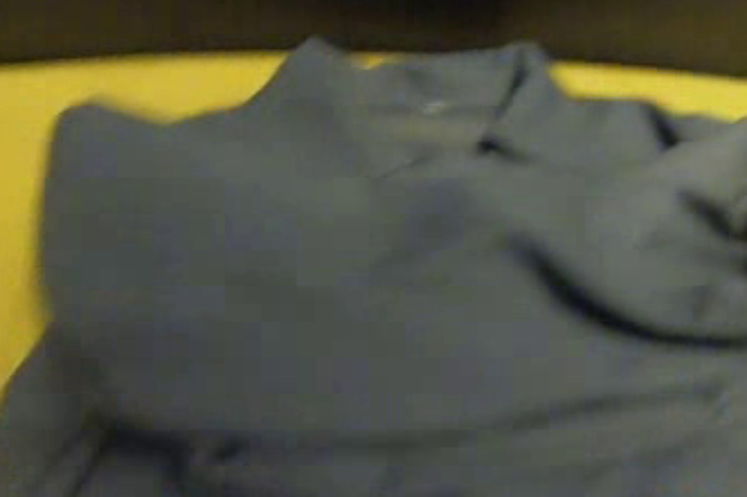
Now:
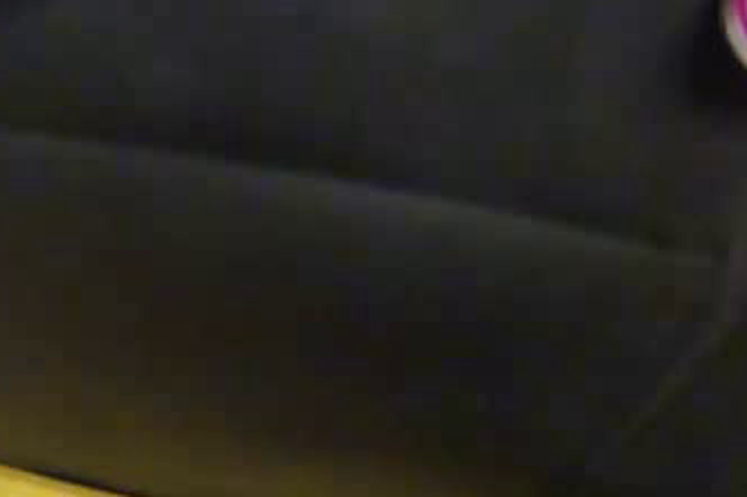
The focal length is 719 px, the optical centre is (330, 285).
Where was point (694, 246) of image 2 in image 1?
out of view
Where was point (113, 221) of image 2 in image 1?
out of view
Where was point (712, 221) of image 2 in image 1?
out of view
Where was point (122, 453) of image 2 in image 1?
[20, 13]
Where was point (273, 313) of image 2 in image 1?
out of view
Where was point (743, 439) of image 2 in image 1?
out of view
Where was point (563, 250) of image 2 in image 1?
out of view
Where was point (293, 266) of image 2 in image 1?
out of view
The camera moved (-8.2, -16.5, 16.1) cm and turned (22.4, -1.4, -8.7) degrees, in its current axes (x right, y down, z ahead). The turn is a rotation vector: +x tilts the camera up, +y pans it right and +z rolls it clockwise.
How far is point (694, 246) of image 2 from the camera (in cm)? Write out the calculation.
Match in image 1: out of view, so can't triangulate
Depth by eye ~ 23.3 cm
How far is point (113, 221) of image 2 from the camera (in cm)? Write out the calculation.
Match in image 1: out of view, so can't triangulate
Depth by eye ~ 25.6 cm
